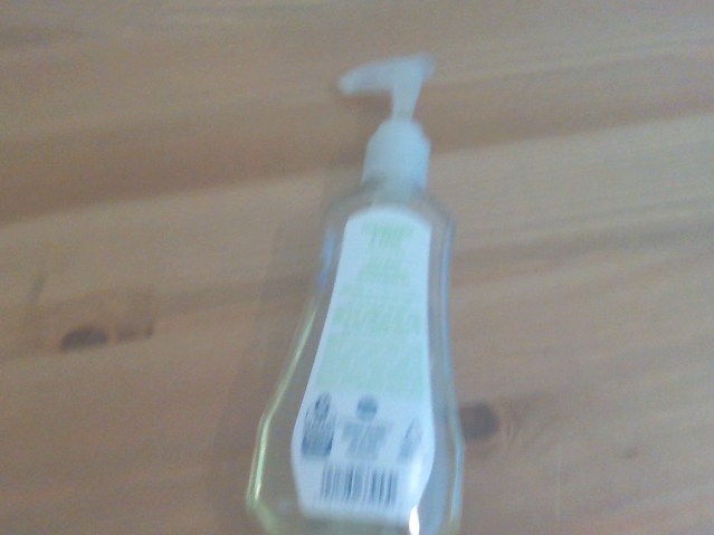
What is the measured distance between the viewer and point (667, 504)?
10.18 inches

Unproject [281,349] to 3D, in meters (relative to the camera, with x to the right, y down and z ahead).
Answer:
(-0.031, 0.034, 0.276)

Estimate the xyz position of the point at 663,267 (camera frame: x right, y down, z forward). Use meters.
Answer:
(0.131, 0.000, 0.292)

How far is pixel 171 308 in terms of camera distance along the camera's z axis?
0.28 m

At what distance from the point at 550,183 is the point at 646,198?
0.04 m

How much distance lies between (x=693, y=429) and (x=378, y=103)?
7.59 inches

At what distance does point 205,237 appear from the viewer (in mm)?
293

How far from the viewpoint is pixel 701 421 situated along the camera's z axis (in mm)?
270

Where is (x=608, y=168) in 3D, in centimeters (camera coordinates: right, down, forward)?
(11.3, -4.5, 30.8)

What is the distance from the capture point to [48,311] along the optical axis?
0.28 meters

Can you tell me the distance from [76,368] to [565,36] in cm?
26.8

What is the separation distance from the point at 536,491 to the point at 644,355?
72 mm

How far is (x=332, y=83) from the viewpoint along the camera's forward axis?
320 mm

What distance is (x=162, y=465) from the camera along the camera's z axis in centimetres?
26.0

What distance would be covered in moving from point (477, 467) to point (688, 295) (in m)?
0.12

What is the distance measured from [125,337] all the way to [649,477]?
8.42 inches

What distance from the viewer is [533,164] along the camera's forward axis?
308mm

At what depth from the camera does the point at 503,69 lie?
1.064ft
